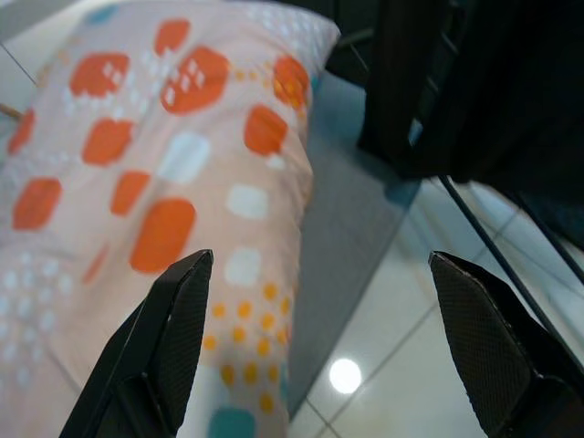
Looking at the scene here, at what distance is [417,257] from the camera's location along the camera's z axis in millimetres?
875

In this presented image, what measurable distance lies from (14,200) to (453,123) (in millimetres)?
440

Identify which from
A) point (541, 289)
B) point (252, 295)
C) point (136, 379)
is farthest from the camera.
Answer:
point (541, 289)

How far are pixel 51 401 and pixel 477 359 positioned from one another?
0.291 m

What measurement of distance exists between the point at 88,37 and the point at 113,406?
1.645 feet

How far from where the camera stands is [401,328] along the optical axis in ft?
2.628

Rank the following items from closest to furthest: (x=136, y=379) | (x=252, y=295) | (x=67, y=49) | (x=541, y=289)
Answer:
(x=136, y=379)
(x=252, y=295)
(x=67, y=49)
(x=541, y=289)

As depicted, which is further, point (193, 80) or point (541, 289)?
point (541, 289)

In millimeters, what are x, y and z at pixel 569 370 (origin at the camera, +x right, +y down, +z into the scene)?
(50, 28, 66)

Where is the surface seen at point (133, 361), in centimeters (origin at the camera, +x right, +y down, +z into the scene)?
(-3.0, 2.8, 6.9)

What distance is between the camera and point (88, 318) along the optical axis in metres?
0.285

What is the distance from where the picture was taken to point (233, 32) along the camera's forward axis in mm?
451

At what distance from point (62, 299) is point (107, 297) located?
3.4 centimetres

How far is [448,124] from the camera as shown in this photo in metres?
0.402

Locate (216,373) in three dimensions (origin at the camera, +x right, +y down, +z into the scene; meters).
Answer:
(-0.060, 0.126, 0.291)

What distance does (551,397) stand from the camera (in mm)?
66

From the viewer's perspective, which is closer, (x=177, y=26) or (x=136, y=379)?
(x=136, y=379)

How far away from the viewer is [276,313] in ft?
1.042

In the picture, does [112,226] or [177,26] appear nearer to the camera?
[112,226]

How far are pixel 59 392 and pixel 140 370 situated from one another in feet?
0.847

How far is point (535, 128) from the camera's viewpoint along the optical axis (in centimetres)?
35.8

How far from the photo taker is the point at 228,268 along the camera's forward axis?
31.6 centimetres

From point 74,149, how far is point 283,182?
20.7cm
